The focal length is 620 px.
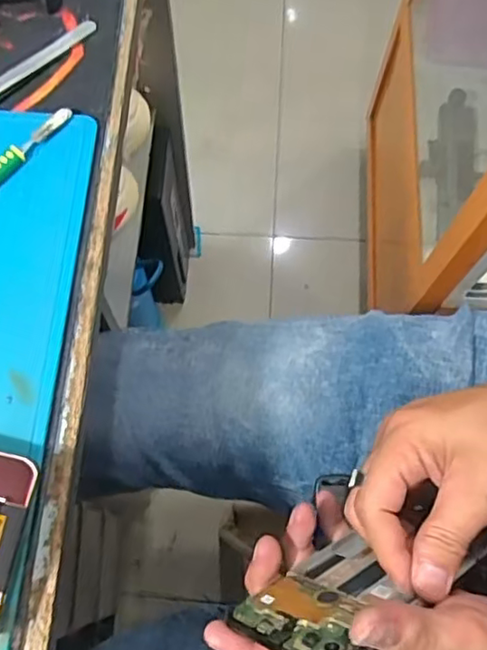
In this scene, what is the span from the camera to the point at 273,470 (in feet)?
1.43

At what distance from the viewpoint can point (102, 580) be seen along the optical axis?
0.88 m

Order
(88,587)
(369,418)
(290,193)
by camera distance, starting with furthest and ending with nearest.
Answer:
(290,193), (88,587), (369,418)

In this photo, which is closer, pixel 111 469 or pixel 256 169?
pixel 111 469

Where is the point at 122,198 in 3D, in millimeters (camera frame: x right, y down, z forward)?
(-119, -123, 608)

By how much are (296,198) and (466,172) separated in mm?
393

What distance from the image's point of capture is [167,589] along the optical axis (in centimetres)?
90.1

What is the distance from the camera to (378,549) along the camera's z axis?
0.30 m

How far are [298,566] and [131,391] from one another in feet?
0.57

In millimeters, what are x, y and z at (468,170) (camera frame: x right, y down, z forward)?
(263, -181, 753)

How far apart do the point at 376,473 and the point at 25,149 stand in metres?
0.24

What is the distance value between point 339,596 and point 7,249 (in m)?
0.23

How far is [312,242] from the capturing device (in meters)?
1.09

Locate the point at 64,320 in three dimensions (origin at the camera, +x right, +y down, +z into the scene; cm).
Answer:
(-8.6, -0.2, 29.3)

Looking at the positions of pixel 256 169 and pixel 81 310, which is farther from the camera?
pixel 256 169

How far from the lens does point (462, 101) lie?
30.05 inches

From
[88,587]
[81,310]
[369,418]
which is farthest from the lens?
[88,587]

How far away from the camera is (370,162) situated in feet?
3.44

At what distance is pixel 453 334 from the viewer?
0.43 meters

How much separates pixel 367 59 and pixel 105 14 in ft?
3.33

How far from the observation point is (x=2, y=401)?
272 millimetres

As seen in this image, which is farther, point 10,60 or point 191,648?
point 191,648

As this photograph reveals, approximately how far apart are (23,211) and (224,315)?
2.379ft
